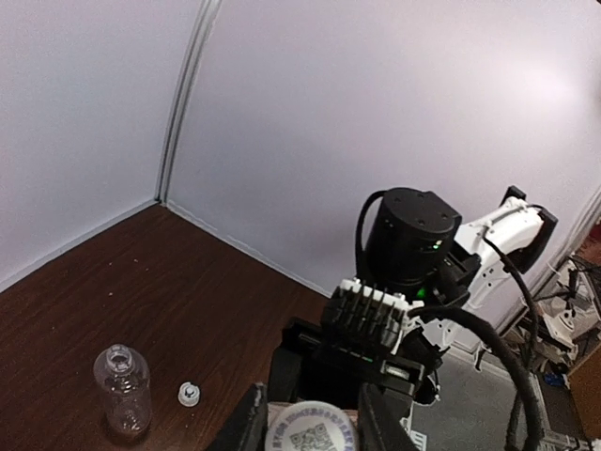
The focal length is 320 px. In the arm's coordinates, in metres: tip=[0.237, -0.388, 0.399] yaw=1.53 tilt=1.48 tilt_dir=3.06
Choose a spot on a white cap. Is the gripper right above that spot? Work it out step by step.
White cap: at (189, 396)
Spot straight below the gripper: below the picture
Error right in the picture: about -0.060 m
Error up in the picture: about 0.180 m
Picture right, in the arm's axes = (cos(yaw), sin(yaw)) = (cos(1.53), sin(1.53)) = (0.041, 0.999)
Picture up, in the arm's axes = (-sin(yaw), cos(yaw)) = (-0.999, 0.041)
Move = error right * picture right + error up * picture up = -0.060 * (0.041, 0.999) + 0.180 * (-0.999, 0.041) = (-0.182, -0.053) m
Target = tip + move = (0.237, -0.388) + (-0.182, -0.053) = (0.055, -0.441) m
Length of the move = sqrt((-0.182)^2 + (-0.053)^2) = 0.190 m
Lined up (within 0.02 m)? 0.190 >= 0.02, so no
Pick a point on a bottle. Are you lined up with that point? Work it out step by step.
Bottle: at (122, 373)
Spot straight below the gripper: below the picture
Error right in the picture: about -0.130 m
Error up in the picture: about 0.110 m
Picture right, in the arm's axes = (cos(yaw), sin(yaw)) = (cos(1.53), sin(1.53)) = (0.041, 0.999)
Picture up, in the arm's axes = (-sin(yaw), cos(yaw)) = (-0.999, 0.041)
Move = error right * picture right + error up * picture up = -0.130 * (0.041, 0.999) + 0.110 * (-0.999, 0.041) = (-0.115, -0.125) m
Target = tip + move = (0.237, -0.388) + (-0.115, -0.125) = (0.122, -0.513) m
Length of the move = sqrt((-0.115)^2 + (-0.125)^2) = 0.170 m
Lined up (within 0.02 m)? 0.170 >= 0.02, so no
